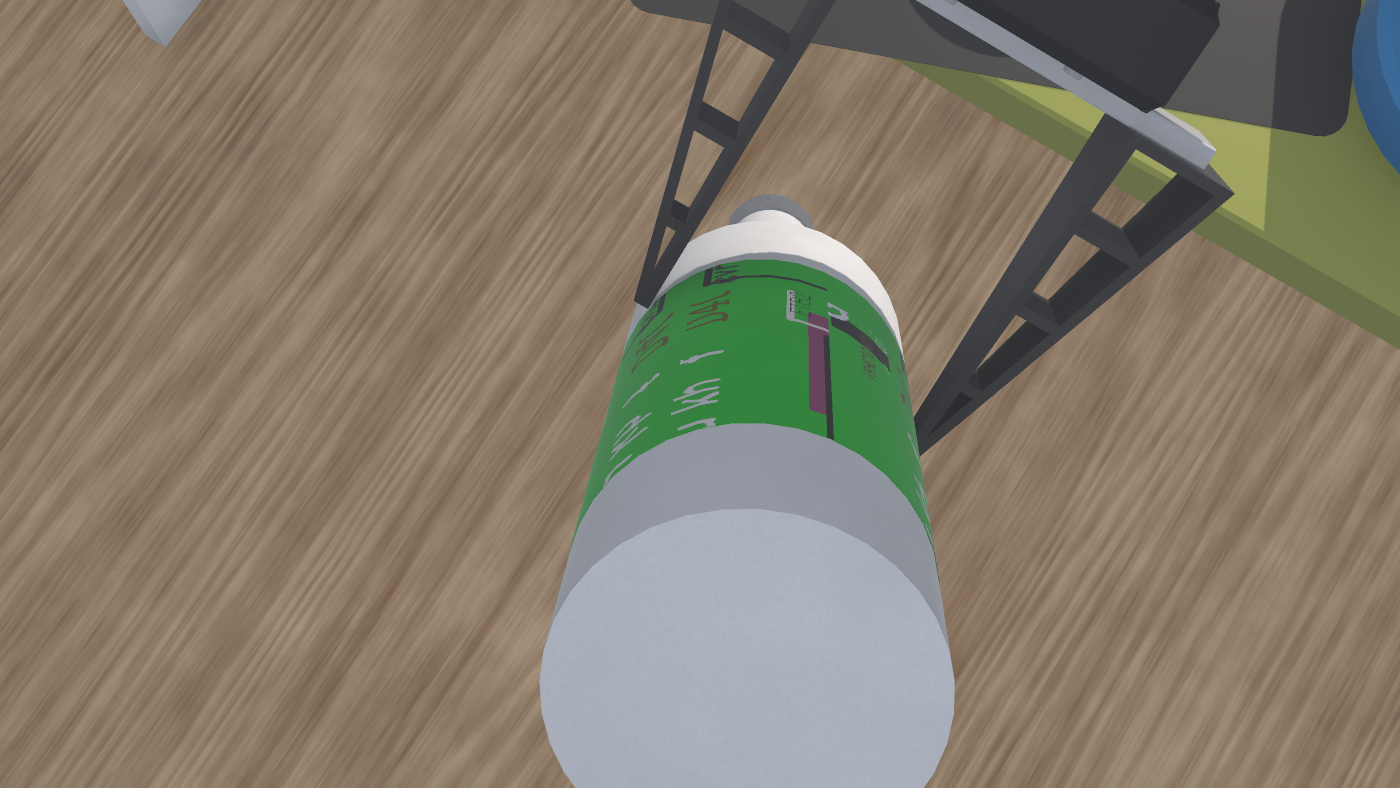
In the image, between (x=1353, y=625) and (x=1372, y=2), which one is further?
(x=1353, y=625)

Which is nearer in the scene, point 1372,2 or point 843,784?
point 843,784

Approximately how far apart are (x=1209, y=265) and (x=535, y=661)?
595mm

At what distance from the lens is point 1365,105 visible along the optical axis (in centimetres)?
70.4

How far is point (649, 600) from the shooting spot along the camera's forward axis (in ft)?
1.07

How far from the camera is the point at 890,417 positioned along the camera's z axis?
393 mm

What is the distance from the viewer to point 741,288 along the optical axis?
435mm

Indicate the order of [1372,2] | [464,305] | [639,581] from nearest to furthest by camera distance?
[639,581]
[1372,2]
[464,305]

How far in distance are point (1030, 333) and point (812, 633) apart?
0.16 meters

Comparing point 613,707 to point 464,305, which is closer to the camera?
point 613,707

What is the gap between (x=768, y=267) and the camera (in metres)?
0.45

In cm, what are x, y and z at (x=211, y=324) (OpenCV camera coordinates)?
(-37.3, -5.3, 138.0)

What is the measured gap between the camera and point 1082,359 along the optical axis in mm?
1375

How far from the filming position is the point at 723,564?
322mm

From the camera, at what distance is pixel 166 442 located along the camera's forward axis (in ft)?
4.45

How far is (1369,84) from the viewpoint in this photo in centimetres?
69.7

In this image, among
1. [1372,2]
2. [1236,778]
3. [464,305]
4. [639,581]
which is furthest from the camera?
[464,305]

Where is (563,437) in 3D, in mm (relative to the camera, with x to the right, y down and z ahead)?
(-102, 33, 1358)

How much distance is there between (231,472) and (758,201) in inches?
33.33

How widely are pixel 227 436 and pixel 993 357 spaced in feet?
3.24

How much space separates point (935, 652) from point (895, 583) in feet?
0.05

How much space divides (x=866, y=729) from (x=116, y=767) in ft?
3.55

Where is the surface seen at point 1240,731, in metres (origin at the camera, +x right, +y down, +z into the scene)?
(0.390, 0.243, 1.305)
